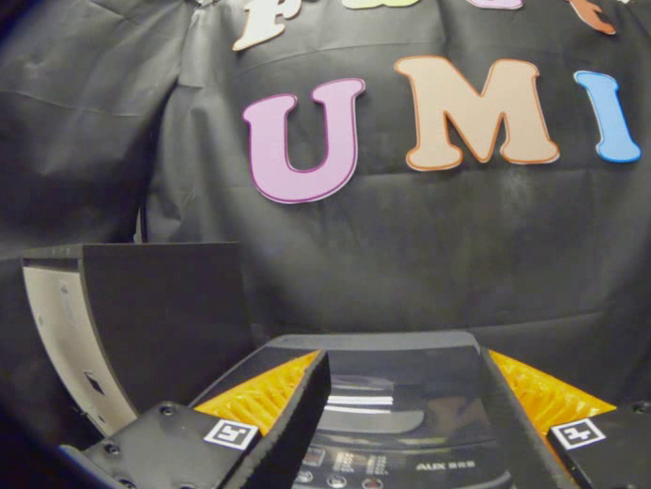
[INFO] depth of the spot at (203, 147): 71.0 cm.
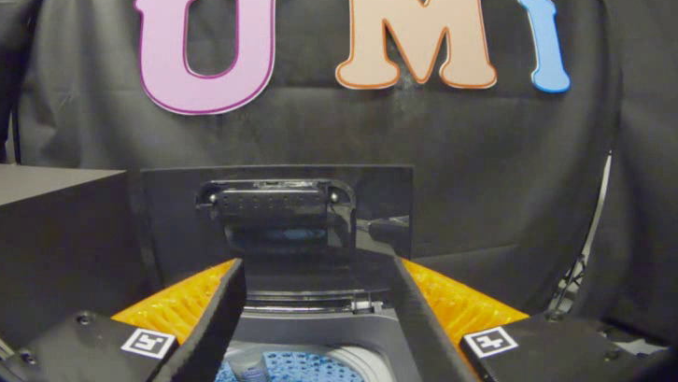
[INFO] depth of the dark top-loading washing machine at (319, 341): 32.7 cm.
